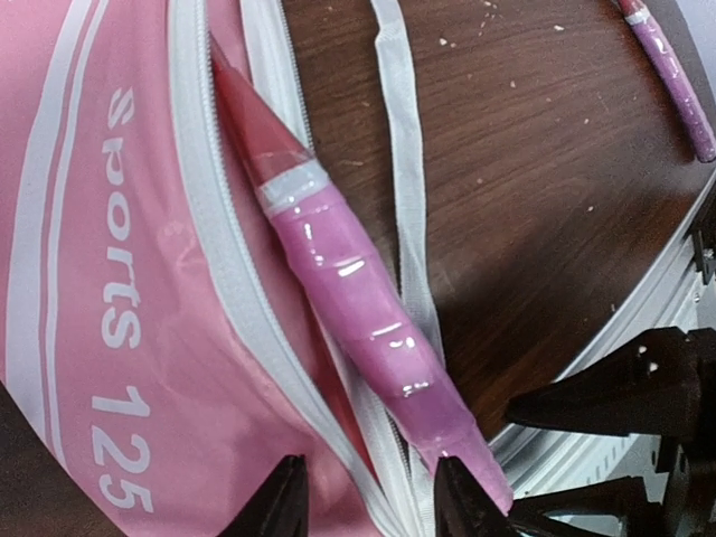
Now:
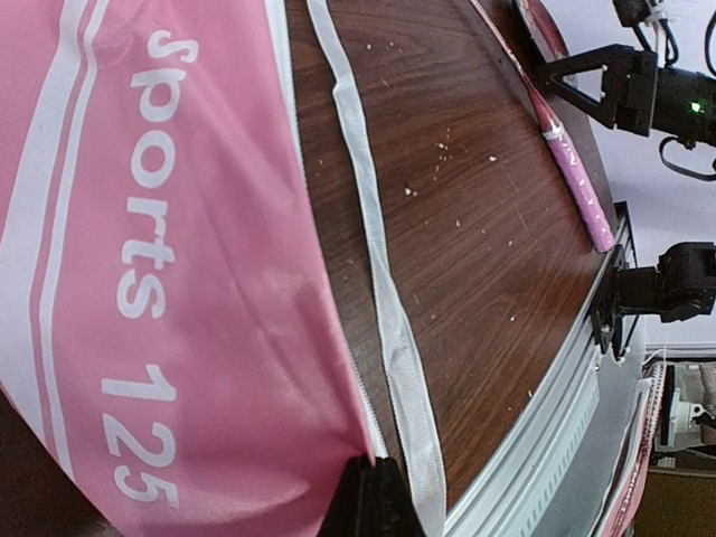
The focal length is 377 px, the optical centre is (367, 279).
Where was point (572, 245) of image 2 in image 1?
[668, 147]
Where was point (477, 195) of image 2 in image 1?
[538, 60]
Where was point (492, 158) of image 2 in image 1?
[559, 27]
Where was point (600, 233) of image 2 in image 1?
[701, 138]
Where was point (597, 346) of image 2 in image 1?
[699, 273]
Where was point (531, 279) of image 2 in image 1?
[616, 169]
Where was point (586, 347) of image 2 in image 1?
[684, 274]
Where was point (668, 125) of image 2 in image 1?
out of view
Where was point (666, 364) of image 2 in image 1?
out of view
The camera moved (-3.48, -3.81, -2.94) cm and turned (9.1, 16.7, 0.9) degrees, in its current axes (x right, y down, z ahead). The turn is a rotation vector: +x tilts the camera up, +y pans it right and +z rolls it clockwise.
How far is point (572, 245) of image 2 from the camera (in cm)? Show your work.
In image 1: (668, 147)
Lens distortion: too large to triangulate
Depth by eye ≈ 35.0 cm
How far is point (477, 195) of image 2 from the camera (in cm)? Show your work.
In image 1: (538, 60)
Lens distortion: too large to triangulate
Depth by eye ≈ 24.1 cm
